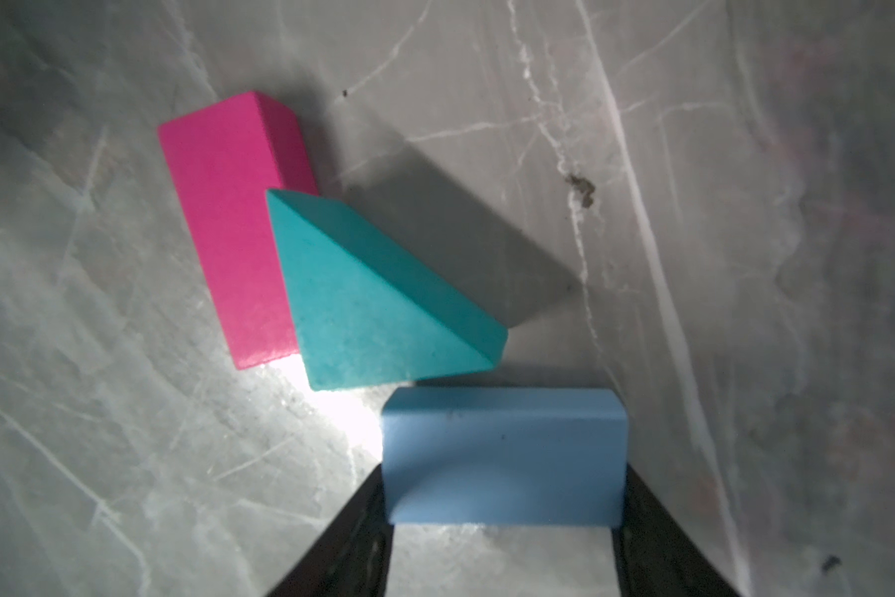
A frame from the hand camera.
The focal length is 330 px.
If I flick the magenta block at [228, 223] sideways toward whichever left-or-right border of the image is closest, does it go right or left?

left

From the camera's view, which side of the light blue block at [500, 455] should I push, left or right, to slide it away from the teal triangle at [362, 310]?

left

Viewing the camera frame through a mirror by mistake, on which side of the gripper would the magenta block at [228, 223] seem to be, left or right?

right

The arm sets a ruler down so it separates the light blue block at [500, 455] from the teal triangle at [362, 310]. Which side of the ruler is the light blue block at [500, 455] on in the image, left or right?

right

